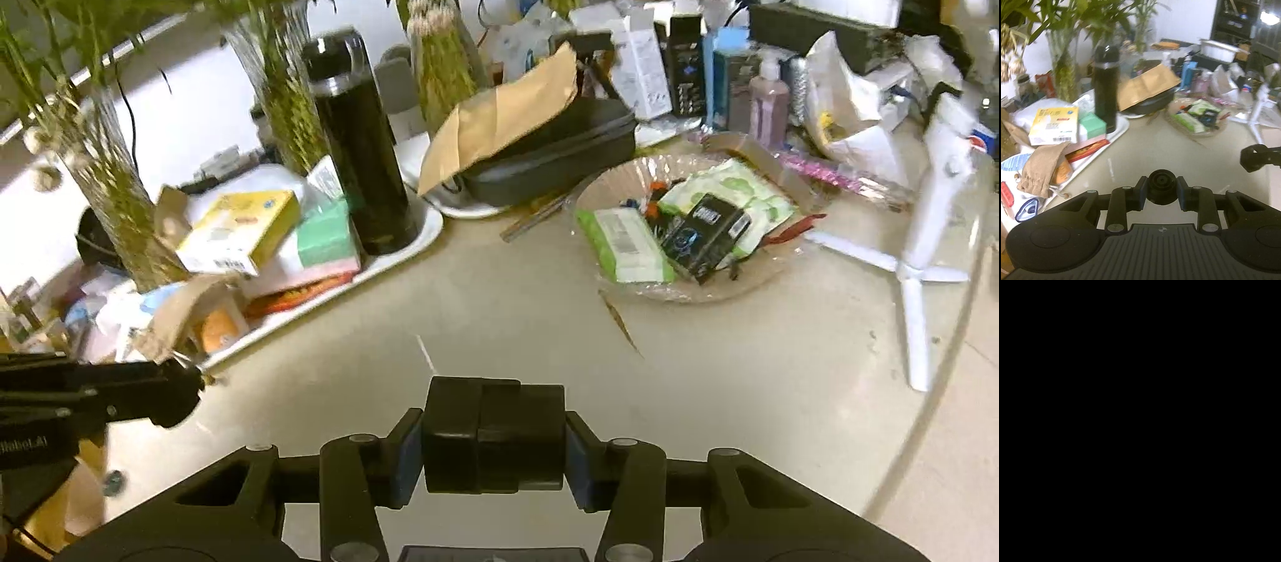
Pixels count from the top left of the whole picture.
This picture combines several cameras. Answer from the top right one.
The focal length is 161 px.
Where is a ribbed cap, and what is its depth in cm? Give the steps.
Pixel: (1162, 186)
Opposite edges: (1162, 169), (1162, 205)
Span in the image = 205 - 169 = 36 px
True span ~ 3.2 cm
Distance from the camera = focal length * true span / span in the image = 161 * 3.2 / 36 = 14.3 cm
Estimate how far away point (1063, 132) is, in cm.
28.1
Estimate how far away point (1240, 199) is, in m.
0.084
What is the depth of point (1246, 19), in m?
0.867
